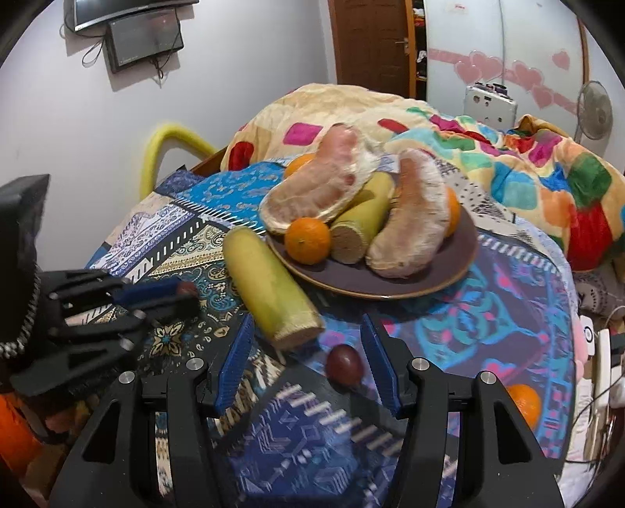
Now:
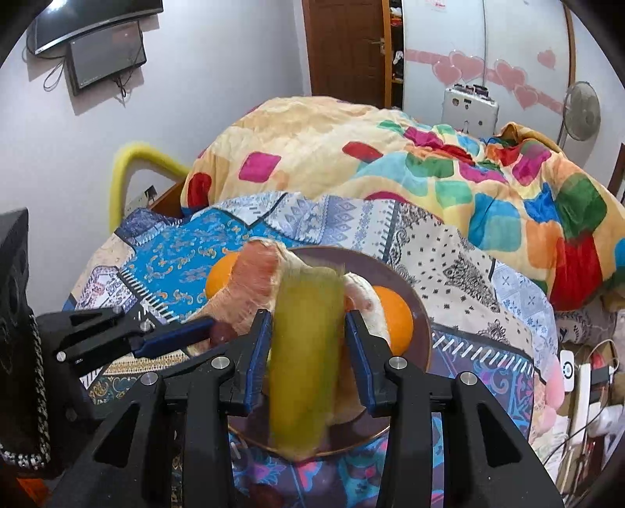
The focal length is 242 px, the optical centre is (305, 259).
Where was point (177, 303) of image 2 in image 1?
[241, 211]
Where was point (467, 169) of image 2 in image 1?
[487, 148]
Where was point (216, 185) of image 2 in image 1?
[258, 152]
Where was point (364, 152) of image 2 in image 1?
[396, 127]
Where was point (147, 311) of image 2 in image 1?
[206, 220]
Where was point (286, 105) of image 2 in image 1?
[322, 88]
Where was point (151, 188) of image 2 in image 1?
[183, 167]
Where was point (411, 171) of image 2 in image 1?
[438, 143]
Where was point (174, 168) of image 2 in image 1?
[205, 149]
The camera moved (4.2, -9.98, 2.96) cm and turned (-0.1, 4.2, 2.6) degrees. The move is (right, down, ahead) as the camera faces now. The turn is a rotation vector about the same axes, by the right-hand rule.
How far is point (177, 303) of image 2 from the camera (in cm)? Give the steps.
In image 1: (241, 211)
Lens distortion: too large to triangulate
Estimated depth ≈ 23.2 cm
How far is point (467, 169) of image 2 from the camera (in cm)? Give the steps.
In image 1: (487, 148)
Lens distortion: too large to triangulate
Estimated depth ≈ 45.1 cm
